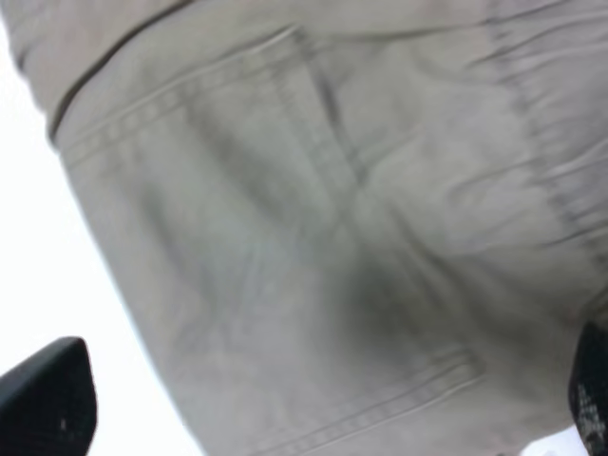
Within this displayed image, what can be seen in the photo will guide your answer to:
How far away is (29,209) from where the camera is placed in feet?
0.875

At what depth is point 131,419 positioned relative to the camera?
28.4 centimetres

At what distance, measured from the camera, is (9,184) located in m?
0.265

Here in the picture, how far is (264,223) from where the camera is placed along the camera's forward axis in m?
0.233

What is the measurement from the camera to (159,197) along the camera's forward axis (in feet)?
0.766

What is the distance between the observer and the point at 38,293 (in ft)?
0.896

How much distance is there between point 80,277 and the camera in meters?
0.272

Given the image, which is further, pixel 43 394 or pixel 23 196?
pixel 23 196

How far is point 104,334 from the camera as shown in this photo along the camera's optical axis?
27.6 centimetres

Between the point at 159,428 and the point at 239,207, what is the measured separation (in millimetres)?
127

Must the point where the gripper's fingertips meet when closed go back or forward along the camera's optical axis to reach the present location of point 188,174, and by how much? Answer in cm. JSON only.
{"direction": "forward", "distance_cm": 10.7}

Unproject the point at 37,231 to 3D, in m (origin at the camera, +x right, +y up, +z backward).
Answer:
(-0.125, 0.000, -0.268)

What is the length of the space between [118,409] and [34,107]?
0.147 metres

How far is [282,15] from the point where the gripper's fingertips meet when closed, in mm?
150

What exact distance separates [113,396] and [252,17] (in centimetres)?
18.7

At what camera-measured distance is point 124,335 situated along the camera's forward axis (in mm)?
276

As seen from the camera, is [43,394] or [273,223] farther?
[273,223]

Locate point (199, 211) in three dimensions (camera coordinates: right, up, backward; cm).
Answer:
(-4.4, 0.8, -23.3)

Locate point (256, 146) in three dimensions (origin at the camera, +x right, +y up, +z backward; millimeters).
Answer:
(-21, 33, -227)

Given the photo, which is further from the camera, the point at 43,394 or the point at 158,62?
the point at 158,62

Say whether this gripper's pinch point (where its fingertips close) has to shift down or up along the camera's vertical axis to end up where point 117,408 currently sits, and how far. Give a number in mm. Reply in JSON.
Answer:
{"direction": "down", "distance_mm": 56}

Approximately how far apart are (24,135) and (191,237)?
96mm

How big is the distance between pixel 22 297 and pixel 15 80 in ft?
0.326

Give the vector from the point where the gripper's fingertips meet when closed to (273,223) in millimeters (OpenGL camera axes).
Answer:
(-18, 33, -109)

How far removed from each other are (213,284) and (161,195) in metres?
0.042
